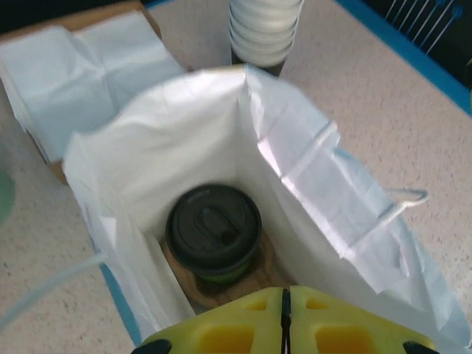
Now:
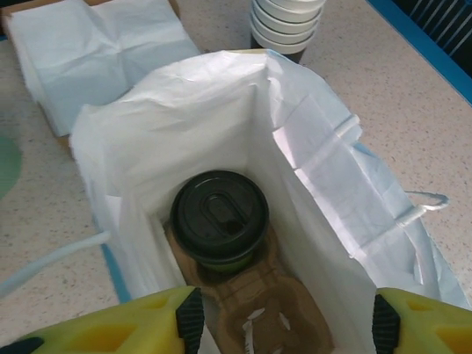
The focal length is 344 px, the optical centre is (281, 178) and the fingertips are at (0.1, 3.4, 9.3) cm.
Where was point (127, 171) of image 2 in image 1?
[120, 192]
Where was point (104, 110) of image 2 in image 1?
[93, 136]
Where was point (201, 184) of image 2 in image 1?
[193, 199]
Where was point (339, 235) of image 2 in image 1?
[328, 237]
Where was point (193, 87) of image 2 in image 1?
[178, 107]
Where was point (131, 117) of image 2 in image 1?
[120, 140]
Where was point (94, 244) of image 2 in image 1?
[93, 265]
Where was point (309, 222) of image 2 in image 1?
[300, 227]
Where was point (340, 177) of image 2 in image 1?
[324, 181]
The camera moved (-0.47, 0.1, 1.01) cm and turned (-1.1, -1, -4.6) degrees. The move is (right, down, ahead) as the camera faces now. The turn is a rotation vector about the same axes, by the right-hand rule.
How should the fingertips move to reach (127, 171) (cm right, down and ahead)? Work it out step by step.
Match in image 1: (120, 192)
Lens distortion: small
With the camera's turn undone = (120, 192) rotated by (1.1, 1, 4.6) degrees = (127, 173)
Shift in y = 173 - 171 = 2 px, too small to triangulate
Estimated depth ≈ 25.0 cm
Right of the camera = (x - centre x) · depth / focal length = (127 - 281) · 25.0 / 344 = -11.2 cm
Down from the camera = (y - centre y) · depth / focal length = (171 - 178) · 25.0 / 344 = -0.5 cm
From the fingertips = (right, down, depth) - fingertips = (-11.2, -0.5, 25.0) - (0.1, 3.4, 9.3) = (-11.3, -3.9, 15.7) cm
Would the fingertips close on that exact spot? no
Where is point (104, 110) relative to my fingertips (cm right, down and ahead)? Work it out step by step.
Match in image 1: (93, 136)
Lens distortion: small
With the camera's turn undone = (93, 136) rotated by (1.1, 1, 4.6) degrees = (104, 115)
Shift in y = 115 - 110 = 5 px, too small to triangulate
Estimated depth ≈ 17.6 cm
Right of the camera = (x - centre x) · depth / focal length = (104 - 281) · 17.6 / 344 = -9.1 cm
Down from the camera = (y - centre y) · depth / focal length = (110 - 178) · 17.6 / 344 = -3.5 cm
From the fingertips = (right, down, depth) - fingertips = (-9.1, -3.5, 17.6) - (0.1, 3.4, 9.3) = (-9.2, -6.9, 8.3) cm
Would the fingertips close on that exact spot? no
